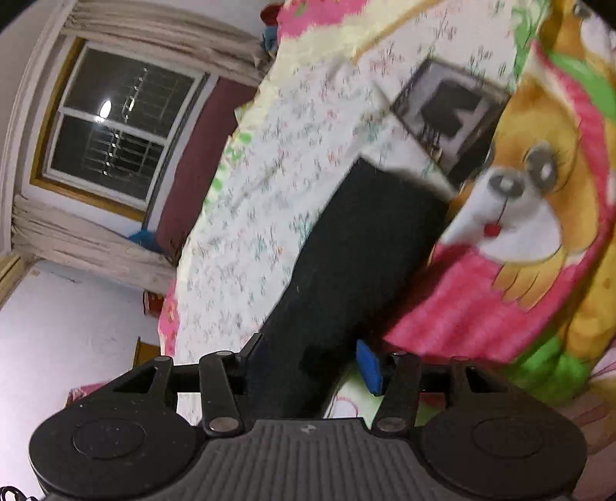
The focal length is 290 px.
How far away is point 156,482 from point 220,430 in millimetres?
19

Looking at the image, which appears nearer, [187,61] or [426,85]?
[426,85]

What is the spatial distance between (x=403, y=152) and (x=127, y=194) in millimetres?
2687

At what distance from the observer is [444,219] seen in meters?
0.137

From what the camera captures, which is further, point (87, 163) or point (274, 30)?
point (87, 163)

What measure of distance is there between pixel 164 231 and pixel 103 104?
1.306m

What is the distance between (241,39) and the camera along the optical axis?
1.440m

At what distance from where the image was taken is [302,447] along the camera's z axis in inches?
1.93

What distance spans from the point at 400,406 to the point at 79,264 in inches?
108.88

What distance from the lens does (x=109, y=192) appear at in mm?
2045

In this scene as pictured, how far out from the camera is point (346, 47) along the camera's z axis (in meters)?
0.360

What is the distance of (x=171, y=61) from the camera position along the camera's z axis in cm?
146.9

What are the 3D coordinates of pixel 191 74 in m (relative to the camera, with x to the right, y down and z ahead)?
(-0.939, -1.541, 1.705)

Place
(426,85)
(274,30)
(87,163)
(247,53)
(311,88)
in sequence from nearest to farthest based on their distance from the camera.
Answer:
(426,85) → (311,88) → (274,30) → (247,53) → (87,163)

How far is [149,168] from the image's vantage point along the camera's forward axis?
2.090 metres

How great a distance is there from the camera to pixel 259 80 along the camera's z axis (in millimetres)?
1660

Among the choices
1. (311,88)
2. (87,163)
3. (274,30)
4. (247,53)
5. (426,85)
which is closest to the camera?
(426,85)

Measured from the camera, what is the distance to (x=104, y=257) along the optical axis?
1.976 meters

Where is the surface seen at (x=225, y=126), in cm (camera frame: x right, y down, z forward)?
(-63.3, -105.9, 184.6)

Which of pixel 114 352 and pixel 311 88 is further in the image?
pixel 114 352

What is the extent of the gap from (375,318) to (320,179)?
17.9cm

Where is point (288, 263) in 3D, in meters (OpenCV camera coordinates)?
(-0.022, -0.007, 0.281)

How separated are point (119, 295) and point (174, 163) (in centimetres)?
130.4
